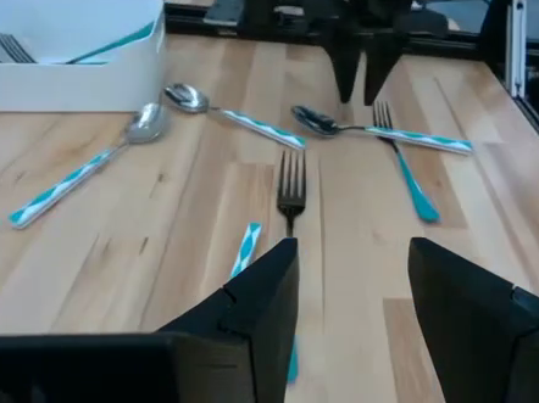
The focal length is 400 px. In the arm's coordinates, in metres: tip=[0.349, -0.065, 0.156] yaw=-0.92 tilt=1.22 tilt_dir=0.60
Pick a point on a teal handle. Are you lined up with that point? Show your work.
Teal handle: at (424, 207)
Going straight down, the gripper lands: below the image
Error right in the image: about 0.105 m
Error up in the image: about 0.193 m
Image right, in the arm's axes = (cos(yaw), sin(yaw)) = (cos(-0.92), sin(-0.92)) = (0.606, -0.796)
Image up, in the arm's axes = (-sin(yaw), cos(yaw)) = (0.796, 0.606)
Move = error right * image right + error up * image up = 0.105 * (0.606, -0.796) + 0.193 * (0.796, 0.606) = (0.217, 0.033) m
Target = tip + move = (0.349, -0.065) + (0.217, 0.033) = (0.566, -0.032) m
Distance to move = sqrt(0.217^2 + 0.033^2) = 0.219 m
Lined up (within 0.02 m)? 0.219 >= 0.02, so no
